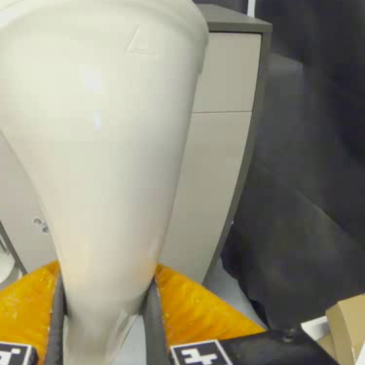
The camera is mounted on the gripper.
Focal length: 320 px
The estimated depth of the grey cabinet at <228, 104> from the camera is 0.46 metres.
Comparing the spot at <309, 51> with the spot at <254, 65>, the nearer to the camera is the spot at <254, 65>.
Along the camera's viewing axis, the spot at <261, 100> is 0.47 metres out.
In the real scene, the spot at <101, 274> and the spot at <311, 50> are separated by 0.81 metres, point to point.
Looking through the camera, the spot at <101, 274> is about 0.11 metres away.
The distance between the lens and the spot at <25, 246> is 0.65 metres.
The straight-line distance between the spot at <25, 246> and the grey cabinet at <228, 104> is 0.55 metres.
